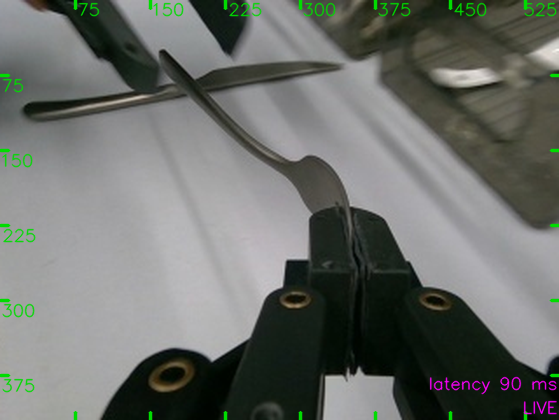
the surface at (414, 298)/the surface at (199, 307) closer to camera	The surface at (414, 298)
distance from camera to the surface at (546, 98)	14.4cm
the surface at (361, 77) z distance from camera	26.7cm
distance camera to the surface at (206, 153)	24.5cm
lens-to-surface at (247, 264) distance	19.6cm
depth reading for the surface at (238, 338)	17.5cm
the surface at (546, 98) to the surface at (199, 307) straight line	17.6cm
